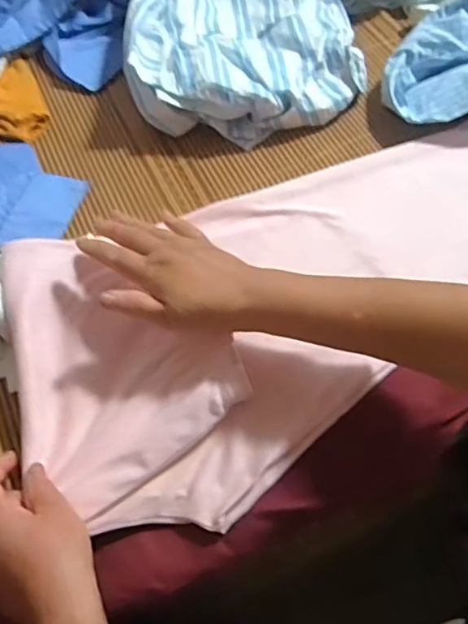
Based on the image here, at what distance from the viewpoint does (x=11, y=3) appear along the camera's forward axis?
791 millimetres

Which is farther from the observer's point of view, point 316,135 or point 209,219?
point 316,135

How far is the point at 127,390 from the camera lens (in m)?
0.498

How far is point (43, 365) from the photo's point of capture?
1.644ft

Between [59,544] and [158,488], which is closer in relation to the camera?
[59,544]

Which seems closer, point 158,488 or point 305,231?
point 158,488

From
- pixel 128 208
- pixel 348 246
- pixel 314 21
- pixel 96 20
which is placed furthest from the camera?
pixel 96 20

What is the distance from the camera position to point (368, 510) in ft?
2.231

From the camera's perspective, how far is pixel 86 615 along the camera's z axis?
37.3 centimetres

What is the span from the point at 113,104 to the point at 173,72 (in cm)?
12.2

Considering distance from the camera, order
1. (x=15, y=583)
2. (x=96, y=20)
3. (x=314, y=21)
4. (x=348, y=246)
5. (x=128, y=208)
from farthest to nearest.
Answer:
(x=96, y=20), (x=314, y=21), (x=128, y=208), (x=348, y=246), (x=15, y=583)

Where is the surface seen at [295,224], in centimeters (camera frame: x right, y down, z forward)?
(6.7, -9.2, 58.3)

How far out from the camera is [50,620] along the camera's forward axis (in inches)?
14.40

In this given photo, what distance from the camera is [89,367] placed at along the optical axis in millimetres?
509

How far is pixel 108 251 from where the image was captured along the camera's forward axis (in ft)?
1.564

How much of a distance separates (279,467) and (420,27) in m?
0.552

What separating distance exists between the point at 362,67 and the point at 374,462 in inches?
18.83

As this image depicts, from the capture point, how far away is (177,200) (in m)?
0.631

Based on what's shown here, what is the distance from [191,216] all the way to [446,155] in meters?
0.295

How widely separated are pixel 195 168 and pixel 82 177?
0.132 metres

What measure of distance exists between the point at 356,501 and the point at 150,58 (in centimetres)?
59.0

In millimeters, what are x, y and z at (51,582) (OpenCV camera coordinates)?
(-121, 182, 375)

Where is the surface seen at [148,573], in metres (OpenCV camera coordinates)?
(-0.068, 0.211, 0.444)
